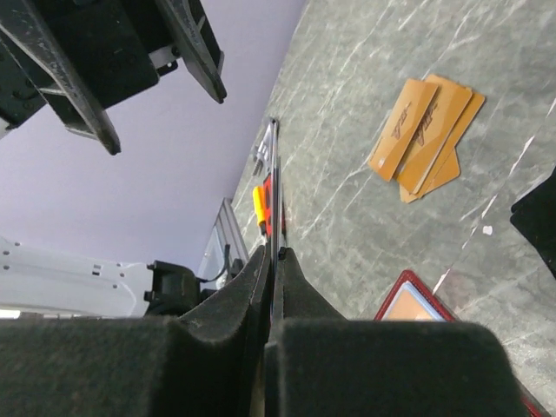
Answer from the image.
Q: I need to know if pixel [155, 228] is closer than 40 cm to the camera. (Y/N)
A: N
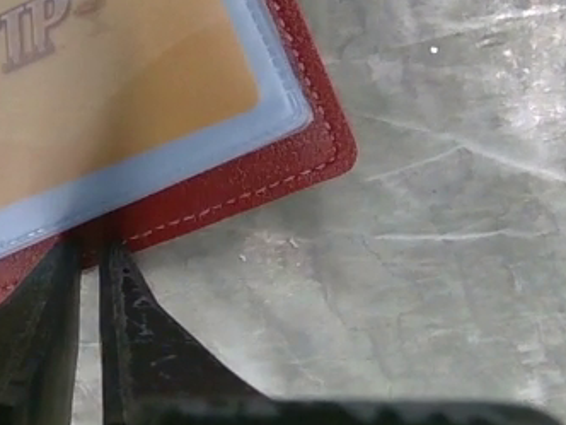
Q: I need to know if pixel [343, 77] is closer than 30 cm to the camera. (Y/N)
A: Y
